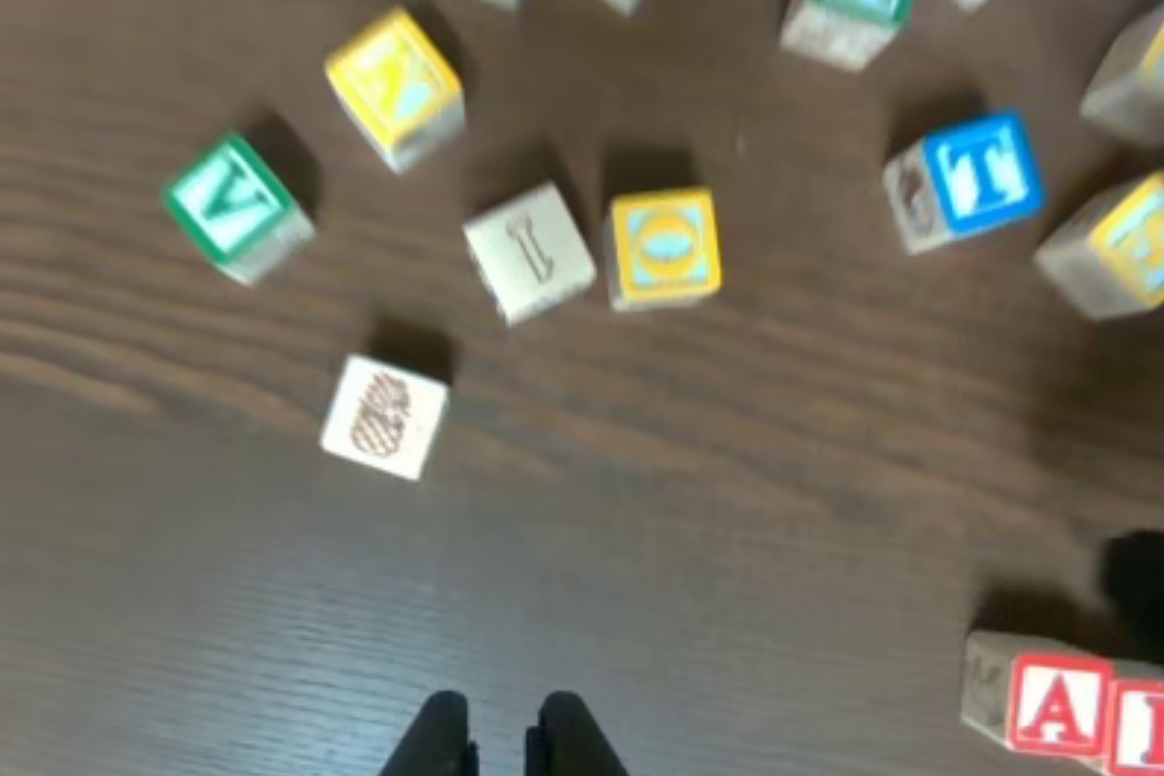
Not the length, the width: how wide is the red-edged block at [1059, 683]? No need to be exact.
0.03 metres
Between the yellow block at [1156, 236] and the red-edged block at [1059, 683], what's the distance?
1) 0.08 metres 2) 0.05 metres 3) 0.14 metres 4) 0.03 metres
3
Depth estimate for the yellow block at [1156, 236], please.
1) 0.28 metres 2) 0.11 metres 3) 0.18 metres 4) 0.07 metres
1
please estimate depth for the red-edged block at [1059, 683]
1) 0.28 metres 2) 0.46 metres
1
